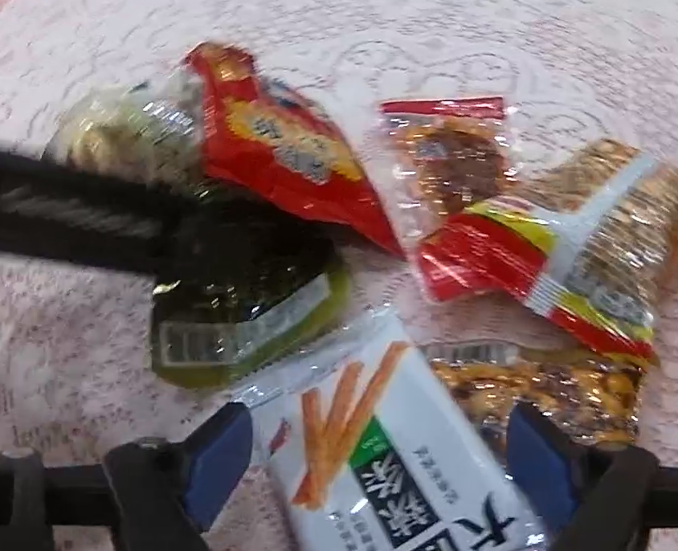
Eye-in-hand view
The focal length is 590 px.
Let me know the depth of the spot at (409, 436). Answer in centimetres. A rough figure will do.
16
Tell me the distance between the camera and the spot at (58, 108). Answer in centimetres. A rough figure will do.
35
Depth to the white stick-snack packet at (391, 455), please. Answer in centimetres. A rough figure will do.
16
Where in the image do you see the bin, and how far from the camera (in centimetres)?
bin not visible
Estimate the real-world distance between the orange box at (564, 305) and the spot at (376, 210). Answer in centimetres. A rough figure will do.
not in view
